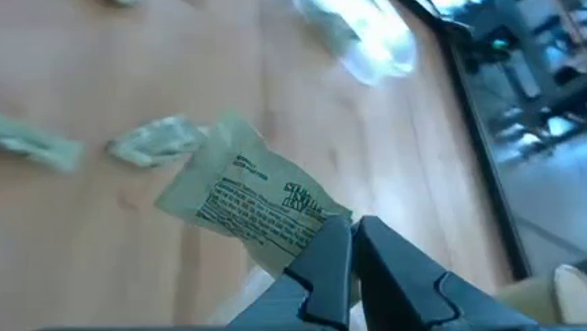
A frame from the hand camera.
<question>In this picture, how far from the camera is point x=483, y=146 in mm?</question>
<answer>578</answer>
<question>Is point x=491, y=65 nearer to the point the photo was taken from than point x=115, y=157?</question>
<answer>No.</answer>
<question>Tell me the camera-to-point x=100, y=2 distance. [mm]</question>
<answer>286</answer>
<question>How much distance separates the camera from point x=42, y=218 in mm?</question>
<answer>206</answer>
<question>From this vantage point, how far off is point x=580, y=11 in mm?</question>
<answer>3363</answer>
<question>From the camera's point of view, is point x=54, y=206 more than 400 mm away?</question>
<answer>No.</answer>
